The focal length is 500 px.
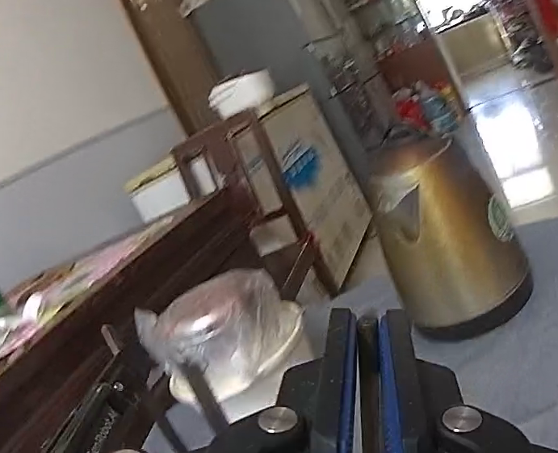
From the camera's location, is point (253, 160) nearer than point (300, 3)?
Yes

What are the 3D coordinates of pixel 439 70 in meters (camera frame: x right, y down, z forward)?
(1.415, -1.394, 4.108)

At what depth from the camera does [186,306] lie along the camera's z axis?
556mm

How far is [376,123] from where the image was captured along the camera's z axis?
3312 millimetres

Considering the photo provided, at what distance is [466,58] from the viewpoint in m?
4.20

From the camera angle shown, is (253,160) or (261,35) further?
(261,35)

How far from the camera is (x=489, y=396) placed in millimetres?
397

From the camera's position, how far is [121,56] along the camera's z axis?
2.34m

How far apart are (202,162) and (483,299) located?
55.44 inches

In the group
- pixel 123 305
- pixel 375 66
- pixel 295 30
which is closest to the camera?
pixel 123 305

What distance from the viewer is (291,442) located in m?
0.08

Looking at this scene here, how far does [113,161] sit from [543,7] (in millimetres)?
3482

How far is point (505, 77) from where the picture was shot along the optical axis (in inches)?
163.42

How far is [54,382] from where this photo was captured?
57.7 centimetres

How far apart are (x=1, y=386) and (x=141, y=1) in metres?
2.58

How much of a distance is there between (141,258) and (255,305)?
314 millimetres

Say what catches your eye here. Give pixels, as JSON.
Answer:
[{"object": "utensil", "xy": [371, 430]}]

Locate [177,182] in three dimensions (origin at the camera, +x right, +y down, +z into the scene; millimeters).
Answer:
(-385, -158, 1836)
